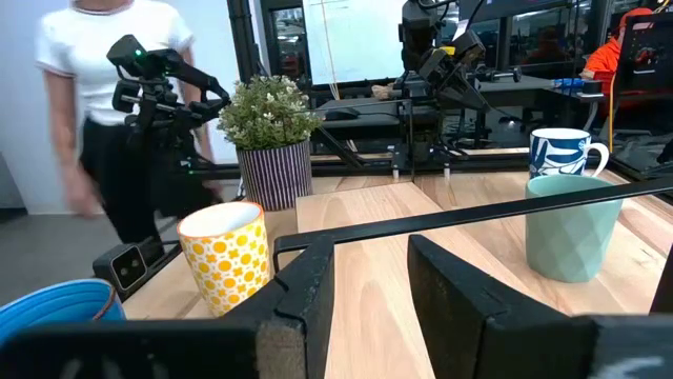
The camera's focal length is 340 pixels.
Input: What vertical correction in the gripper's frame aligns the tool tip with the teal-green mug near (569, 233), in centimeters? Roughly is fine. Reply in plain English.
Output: The up/down offset of the teal-green mug near (569, 233) from the tool axis, in the gripper frame, is 11 centimeters down.
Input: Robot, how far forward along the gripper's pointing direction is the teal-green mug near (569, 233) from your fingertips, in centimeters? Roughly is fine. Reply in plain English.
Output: The forward offset of the teal-green mug near (569, 233) from the gripper's fingertips along the approach axis is 21 centimeters.
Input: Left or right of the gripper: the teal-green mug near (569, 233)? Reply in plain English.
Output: The teal-green mug near (569, 233) lies to the gripper's right.
